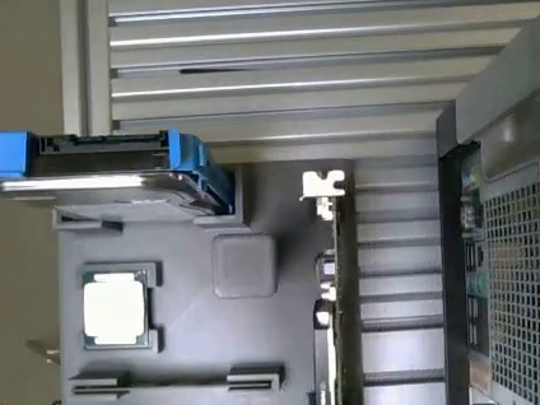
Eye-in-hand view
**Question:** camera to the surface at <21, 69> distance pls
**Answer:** About 52.3 in

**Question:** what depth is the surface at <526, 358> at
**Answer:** About 9.9 in

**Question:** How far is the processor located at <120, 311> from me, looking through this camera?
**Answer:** About 13.7 in

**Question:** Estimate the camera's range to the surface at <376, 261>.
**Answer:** About 14.4 in

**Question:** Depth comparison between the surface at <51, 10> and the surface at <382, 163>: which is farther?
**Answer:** The surface at <51, 10>

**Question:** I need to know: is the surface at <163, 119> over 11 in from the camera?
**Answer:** Yes

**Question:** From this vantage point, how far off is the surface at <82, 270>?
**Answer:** About 14.2 in

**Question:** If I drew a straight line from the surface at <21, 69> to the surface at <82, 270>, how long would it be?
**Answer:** About 45.5 in

